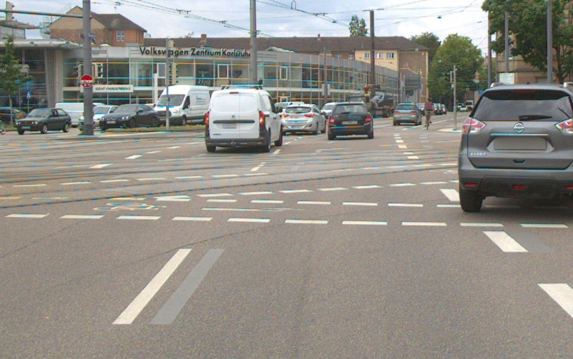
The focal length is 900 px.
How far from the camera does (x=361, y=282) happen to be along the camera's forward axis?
297 inches

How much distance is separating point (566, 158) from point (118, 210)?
226 inches

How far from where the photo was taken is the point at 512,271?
8.01 meters

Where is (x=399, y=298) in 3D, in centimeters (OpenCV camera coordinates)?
(87, 87, 695)

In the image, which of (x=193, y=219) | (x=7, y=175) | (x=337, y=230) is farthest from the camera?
(x=7, y=175)

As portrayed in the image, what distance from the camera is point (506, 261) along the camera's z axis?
336 inches

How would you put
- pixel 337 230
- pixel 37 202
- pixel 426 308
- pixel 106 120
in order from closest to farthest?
pixel 426 308, pixel 337 230, pixel 37 202, pixel 106 120

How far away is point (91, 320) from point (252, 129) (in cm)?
1895

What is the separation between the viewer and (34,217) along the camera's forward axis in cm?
1138

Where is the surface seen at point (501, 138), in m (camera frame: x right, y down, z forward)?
(2.62, -0.47, 10.87)

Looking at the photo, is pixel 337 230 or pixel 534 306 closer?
pixel 534 306

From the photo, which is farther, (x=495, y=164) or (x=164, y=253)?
(x=495, y=164)

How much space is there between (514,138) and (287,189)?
184 inches

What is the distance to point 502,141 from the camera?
10.9 meters

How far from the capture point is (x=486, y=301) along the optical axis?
6891 mm

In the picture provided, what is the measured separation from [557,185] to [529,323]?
4804 mm

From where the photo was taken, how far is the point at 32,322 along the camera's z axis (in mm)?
6342

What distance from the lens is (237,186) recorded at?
14.9 m

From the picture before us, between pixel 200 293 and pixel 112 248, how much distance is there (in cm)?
221

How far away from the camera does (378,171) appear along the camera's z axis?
17.9 metres

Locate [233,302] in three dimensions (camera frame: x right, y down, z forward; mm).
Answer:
(-389, 868, 6900)

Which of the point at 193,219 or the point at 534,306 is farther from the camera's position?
the point at 193,219

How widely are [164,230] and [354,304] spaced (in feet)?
12.9
